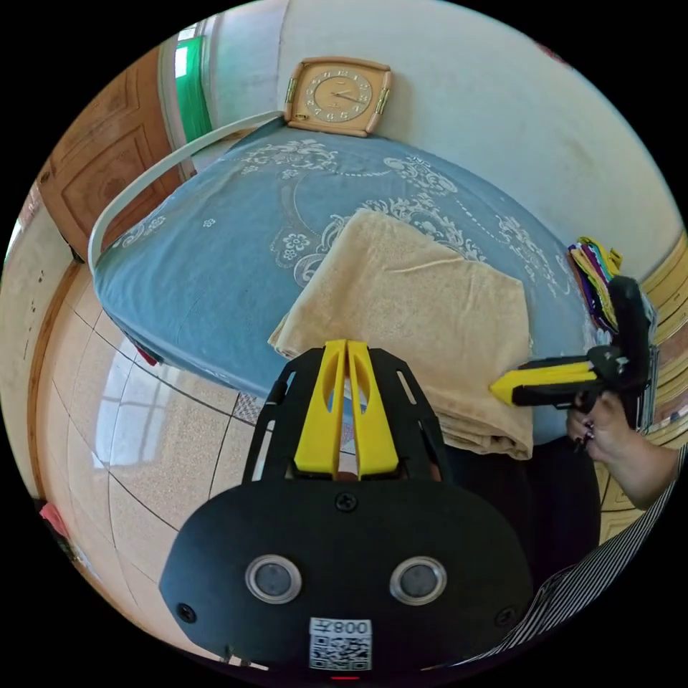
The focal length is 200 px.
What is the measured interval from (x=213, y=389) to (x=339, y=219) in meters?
0.809

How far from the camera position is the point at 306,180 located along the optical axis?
372 millimetres

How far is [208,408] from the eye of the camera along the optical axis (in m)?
0.711

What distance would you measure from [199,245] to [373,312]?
322mm

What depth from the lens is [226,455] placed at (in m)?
0.660

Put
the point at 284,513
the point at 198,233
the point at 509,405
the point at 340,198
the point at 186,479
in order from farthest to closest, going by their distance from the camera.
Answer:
the point at 186,479
the point at 340,198
the point at 198,233
the point at 509,405
the point at 284,513

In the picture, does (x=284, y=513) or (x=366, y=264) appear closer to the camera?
(x=284, y=513)

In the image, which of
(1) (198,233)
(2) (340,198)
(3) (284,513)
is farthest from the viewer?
(2) (340,198)

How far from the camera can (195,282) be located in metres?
0.241

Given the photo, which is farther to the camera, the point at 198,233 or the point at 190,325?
the point at 198,233

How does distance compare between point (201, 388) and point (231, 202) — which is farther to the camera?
point (201, 388)

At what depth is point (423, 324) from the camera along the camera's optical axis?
23.9 cm

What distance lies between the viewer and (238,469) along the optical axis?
2.126 feet

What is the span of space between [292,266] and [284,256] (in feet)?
0.088

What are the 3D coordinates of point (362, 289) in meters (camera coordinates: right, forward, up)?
(0.018, 0.242, 0.076)

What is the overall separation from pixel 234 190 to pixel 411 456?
0.564m

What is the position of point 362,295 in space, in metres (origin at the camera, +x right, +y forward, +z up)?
(0.018, 0.240, 0.068)

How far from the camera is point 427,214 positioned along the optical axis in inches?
15.49

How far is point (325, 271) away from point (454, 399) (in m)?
0.212

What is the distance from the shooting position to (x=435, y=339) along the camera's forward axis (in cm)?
23.4

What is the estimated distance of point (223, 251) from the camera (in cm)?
26.7

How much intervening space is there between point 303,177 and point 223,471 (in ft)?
3.365

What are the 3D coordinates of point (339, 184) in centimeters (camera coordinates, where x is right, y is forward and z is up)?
(-2.1, 38.2, 39.6)
